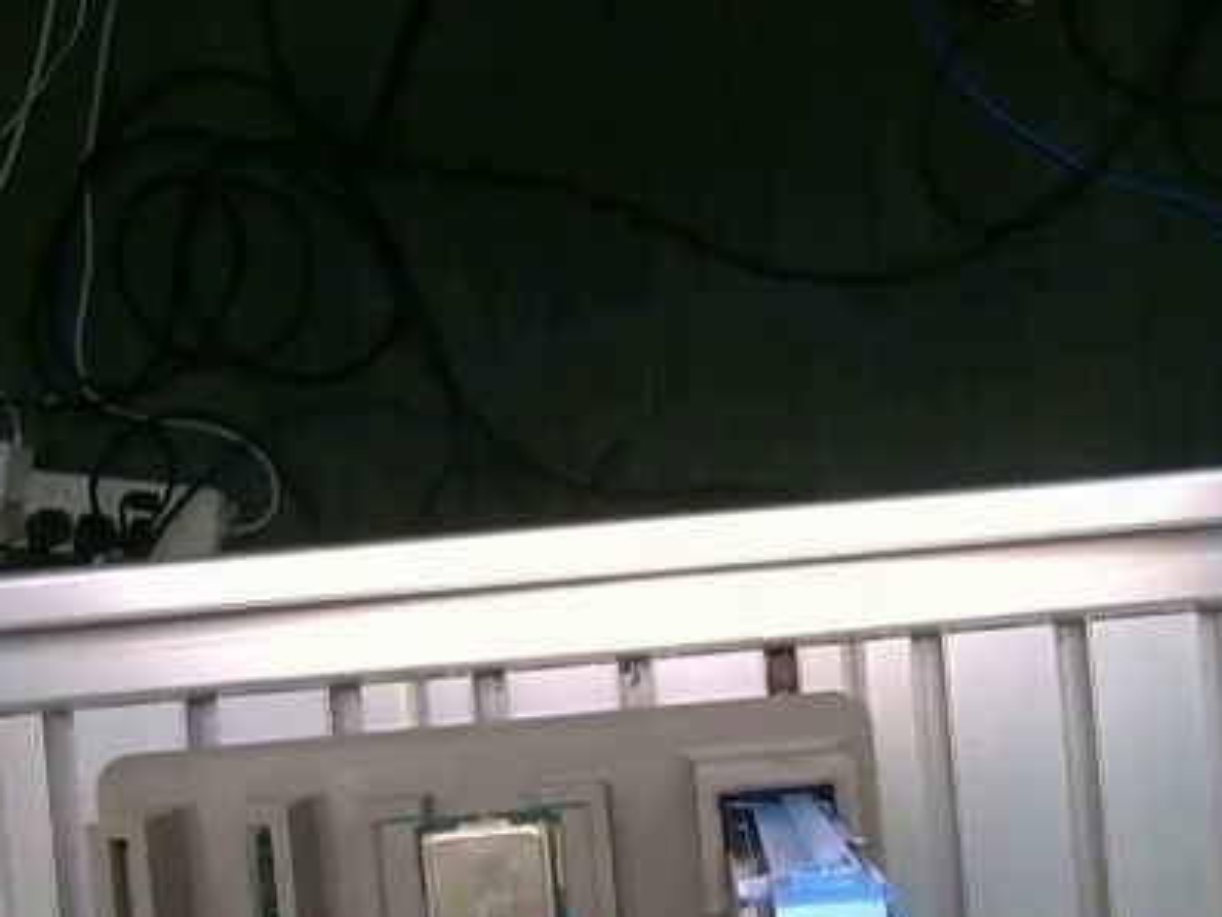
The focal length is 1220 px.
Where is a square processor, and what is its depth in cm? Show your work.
Position in the image: (490, 875)
Edge pixels: (426, 892), (558, 882)
Apparent size = sqrt((558 - 426)^2 + (892 - 882)^2) = 132 px
True size ≈ 3.4 cm
Distance from the camera = focal length * true size / apparent size = 1220 * 3.4 / 132 = 31.4 cm
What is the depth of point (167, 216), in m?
1.145
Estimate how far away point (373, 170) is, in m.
1.137
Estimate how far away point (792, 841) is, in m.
0.229
